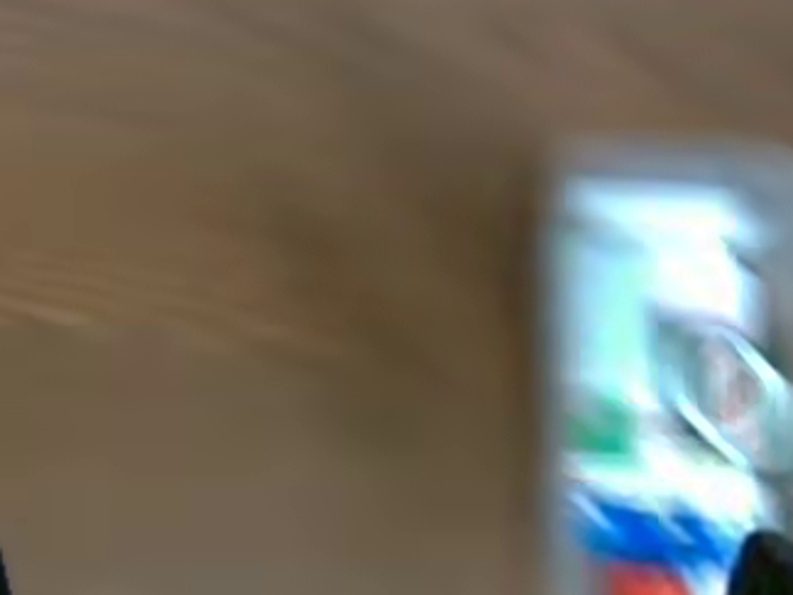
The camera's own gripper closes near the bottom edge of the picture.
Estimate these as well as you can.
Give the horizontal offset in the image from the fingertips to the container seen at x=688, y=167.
right: 0.173 metres

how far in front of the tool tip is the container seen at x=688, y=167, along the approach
0.324 metres

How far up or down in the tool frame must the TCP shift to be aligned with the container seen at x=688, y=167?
down: 0.047 metres

